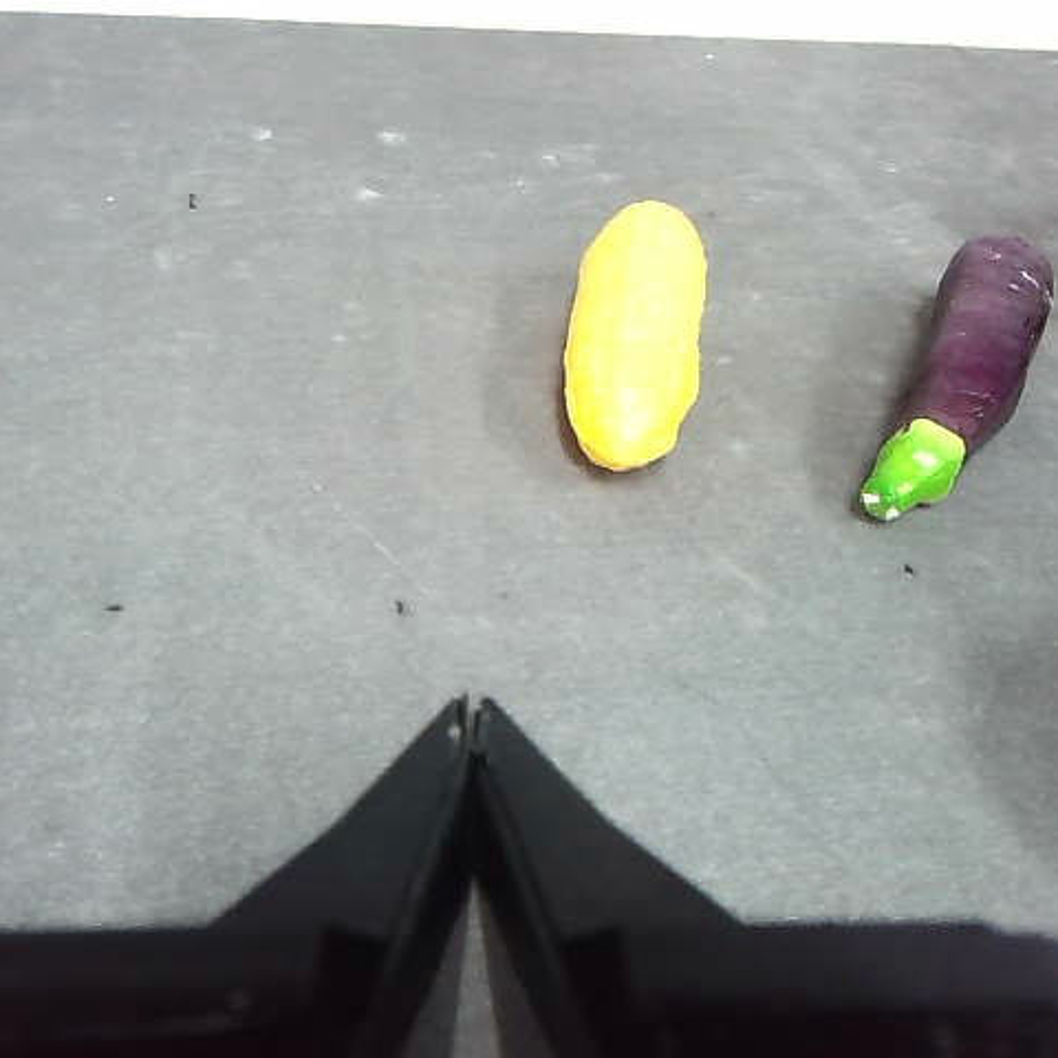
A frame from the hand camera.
Prompt: With only rightward moves allowed in the camera's view, which of the yellow corn cob or the dark purple eggplant should be moved to close the gap between them?
Response: the yellow corn cob

Prompt: A puck slides from the dark purple eggplant horizontally toward the left border of the image. Will it go over the image's central vertical line?
Response: yes

